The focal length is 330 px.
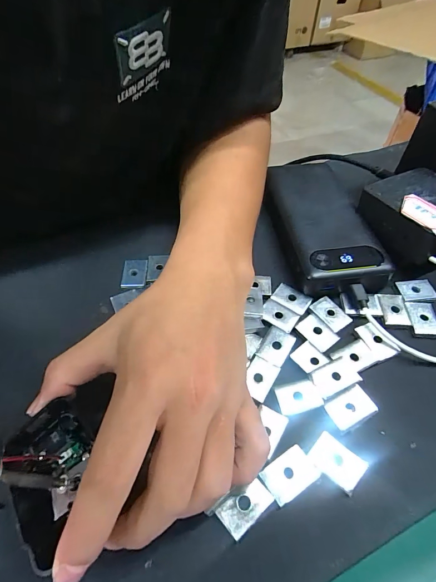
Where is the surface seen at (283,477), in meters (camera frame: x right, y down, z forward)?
(0.036, 0.102, 0.181)

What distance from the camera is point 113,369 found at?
181mm

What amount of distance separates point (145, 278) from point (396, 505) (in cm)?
22.2

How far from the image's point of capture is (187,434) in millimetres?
150

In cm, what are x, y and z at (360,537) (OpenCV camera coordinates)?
(7.2, 12.5, 16.8)

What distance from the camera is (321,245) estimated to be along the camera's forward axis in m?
0.267

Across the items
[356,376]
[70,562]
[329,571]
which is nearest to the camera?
[70,562]

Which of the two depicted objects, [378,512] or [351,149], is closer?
[378,512]

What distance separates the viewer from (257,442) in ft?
0.551

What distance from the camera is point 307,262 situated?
0.261 metres

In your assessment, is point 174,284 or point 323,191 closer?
point 174,284

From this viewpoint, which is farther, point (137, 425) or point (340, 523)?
point (340, 523)

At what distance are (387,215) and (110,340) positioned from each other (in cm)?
23.9

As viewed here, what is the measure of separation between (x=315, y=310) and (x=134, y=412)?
0.533 feet

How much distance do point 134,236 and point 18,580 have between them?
24.3cm

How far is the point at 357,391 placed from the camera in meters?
0.207

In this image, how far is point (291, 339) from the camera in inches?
9.34

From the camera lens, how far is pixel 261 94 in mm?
277

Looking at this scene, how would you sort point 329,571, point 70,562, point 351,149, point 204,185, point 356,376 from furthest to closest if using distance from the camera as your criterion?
1. point 351,149
2. point 204,185
3. point 356,376
4. point 329,571
5. point 70,562

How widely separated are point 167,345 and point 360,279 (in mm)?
175

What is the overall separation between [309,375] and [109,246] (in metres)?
0.207

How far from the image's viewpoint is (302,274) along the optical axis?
26.8cm

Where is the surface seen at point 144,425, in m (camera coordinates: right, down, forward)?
(-0.031, 0.057, 0.140)
